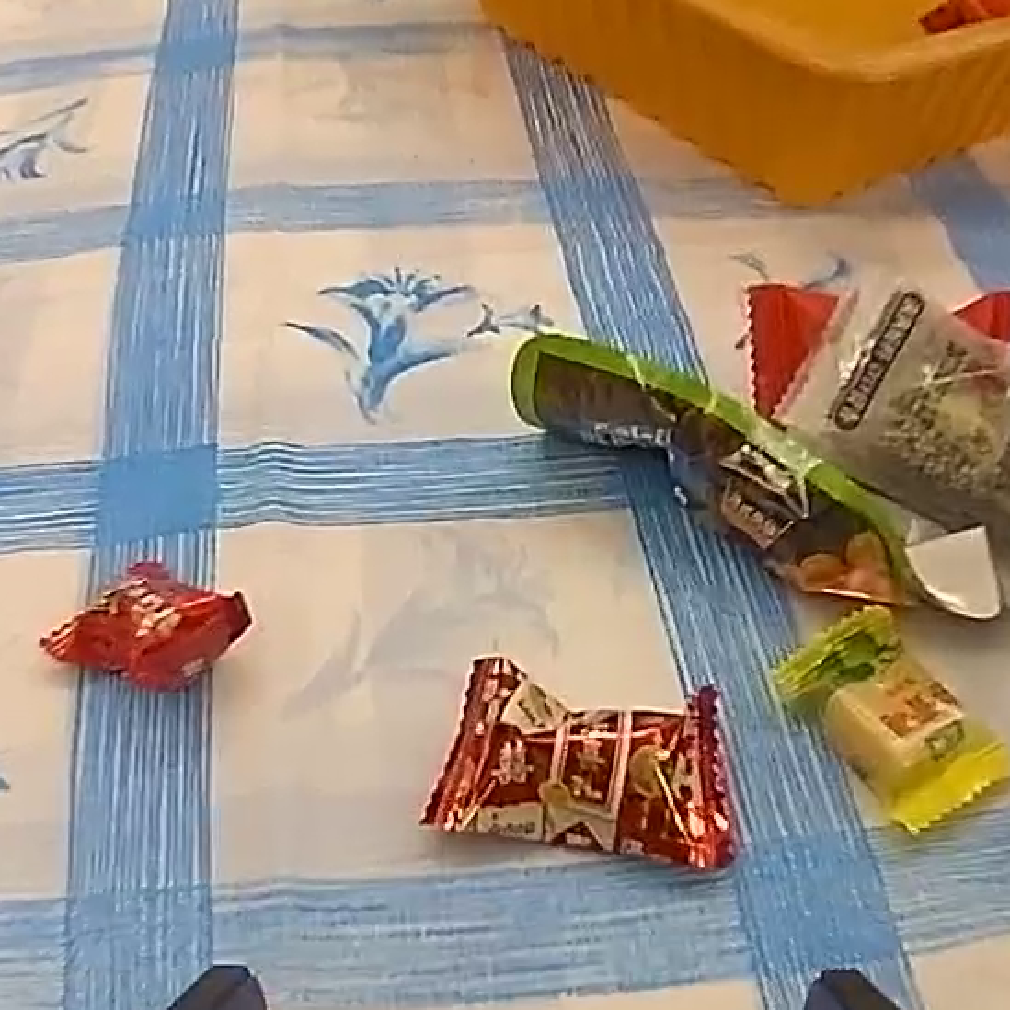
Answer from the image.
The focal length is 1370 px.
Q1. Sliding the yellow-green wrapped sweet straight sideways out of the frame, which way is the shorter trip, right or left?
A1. right

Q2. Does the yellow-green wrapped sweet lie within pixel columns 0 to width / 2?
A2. no

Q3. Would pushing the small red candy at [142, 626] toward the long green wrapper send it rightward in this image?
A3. yes

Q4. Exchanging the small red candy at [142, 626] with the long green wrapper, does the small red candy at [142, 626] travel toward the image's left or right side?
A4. right

